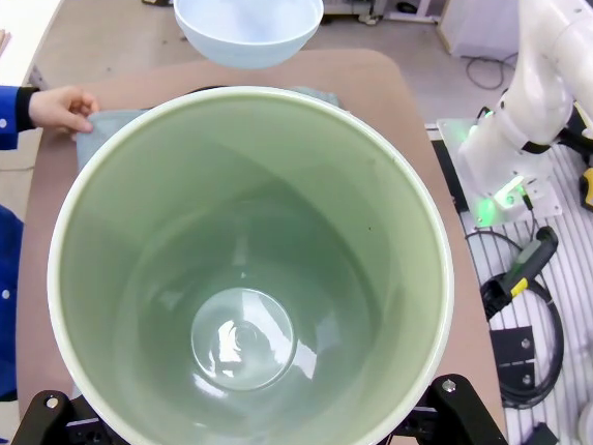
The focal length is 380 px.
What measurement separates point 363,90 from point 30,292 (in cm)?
56.3

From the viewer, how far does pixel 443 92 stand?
178.2 centimetres

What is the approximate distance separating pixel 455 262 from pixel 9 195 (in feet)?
5.94

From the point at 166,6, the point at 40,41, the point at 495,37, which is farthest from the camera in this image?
the point at 166,6

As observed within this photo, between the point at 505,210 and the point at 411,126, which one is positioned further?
the point at 505,210

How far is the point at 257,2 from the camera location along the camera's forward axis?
0.28 metres

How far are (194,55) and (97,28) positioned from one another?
2.546ft

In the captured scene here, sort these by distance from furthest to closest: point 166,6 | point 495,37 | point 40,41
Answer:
point 166,6 > point 495,37 > point 40,41

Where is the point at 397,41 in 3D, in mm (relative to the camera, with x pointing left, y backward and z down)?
(-591, -1932, -1030)

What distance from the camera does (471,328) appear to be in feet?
1.36

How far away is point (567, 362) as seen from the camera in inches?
20.94

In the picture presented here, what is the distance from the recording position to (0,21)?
676mm

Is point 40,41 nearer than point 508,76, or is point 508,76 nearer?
point 40,41

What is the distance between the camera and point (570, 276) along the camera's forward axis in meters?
0.60

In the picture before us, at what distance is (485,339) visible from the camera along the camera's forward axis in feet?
1.34

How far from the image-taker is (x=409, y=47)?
1.92 metres

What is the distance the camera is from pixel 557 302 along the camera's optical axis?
1.898 feet

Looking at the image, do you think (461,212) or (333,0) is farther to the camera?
(333,0)

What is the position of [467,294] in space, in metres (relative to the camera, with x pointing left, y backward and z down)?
(-0.214, -0.432, 0.089)

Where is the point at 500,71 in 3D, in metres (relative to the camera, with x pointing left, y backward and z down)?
(-1.227, -1.893, -0.893)

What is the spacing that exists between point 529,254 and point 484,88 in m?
1.62

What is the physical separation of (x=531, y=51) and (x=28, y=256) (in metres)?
0.76

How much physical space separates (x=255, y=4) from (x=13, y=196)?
66.36 inches
